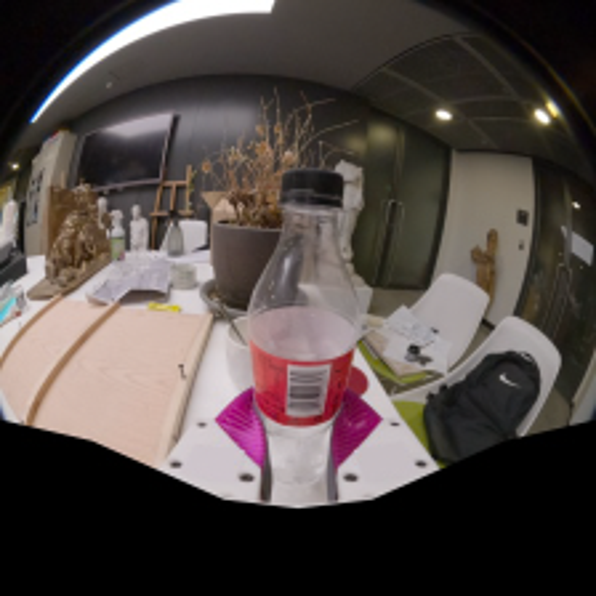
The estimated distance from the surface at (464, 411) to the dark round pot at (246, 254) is 0.732 m.
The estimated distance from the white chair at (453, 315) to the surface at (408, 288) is 2.741 m.
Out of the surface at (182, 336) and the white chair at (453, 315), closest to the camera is the surface at (182, 336).
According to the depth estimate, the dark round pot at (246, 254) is 0.441 m from the camera.
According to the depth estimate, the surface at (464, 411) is 0.491 m from the camera.
